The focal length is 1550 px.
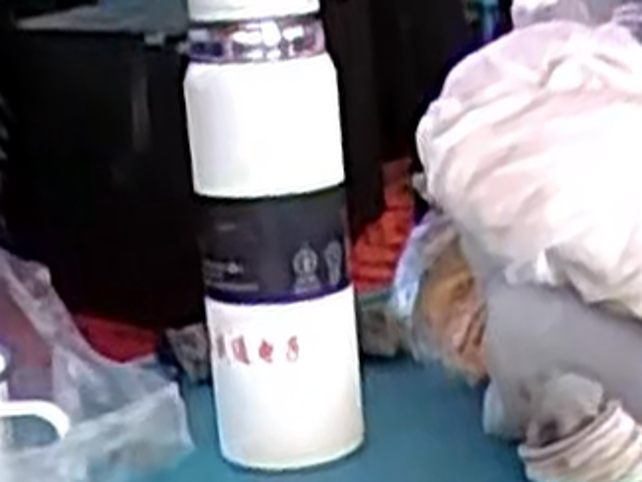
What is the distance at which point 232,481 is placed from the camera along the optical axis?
86.8 centimetres

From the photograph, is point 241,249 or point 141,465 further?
point 241,249

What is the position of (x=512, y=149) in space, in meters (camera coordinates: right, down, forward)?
(0.107, -0.052, 0.863)

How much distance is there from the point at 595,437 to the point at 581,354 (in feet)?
0.190

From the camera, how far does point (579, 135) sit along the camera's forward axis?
87.1cm

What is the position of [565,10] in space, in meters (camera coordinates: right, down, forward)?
(0.162, -0.152, 1.015)

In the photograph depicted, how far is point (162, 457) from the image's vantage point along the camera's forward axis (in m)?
0.782

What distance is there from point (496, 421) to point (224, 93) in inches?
9.66

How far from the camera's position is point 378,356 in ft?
3.527

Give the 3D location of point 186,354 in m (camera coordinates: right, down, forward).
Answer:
(-0.094, 0.080, 1.094)

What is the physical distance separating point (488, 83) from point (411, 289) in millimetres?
183

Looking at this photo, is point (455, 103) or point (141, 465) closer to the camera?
point (141, 465)

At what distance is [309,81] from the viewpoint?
0.913 m

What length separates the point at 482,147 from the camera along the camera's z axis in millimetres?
872

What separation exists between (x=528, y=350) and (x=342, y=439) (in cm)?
12.2

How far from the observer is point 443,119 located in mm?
885

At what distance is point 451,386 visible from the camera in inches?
39.01

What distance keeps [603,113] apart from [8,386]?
14.41 inches

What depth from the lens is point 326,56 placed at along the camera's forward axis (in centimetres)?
88.0
